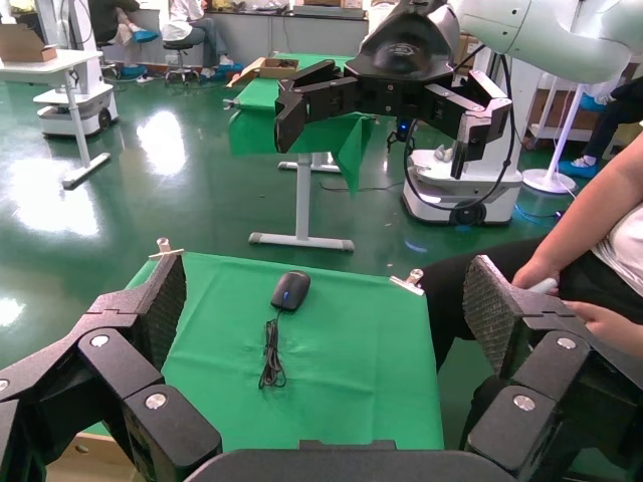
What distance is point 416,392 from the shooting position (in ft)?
2.460

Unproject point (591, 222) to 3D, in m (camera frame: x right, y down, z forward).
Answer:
(0.465, -0.032, 0.777)

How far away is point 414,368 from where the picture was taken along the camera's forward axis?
794mm

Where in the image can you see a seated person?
(635, 231)

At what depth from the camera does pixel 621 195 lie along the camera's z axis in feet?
2.468

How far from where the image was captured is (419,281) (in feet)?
3.264

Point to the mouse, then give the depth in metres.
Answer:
(290, 290), 0.908 metres

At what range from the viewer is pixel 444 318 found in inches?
36.71

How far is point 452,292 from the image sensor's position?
925 mm

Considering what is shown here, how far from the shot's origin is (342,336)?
840 mm

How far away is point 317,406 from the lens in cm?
70.8

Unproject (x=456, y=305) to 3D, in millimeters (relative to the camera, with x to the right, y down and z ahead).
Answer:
(278, 135, 917)
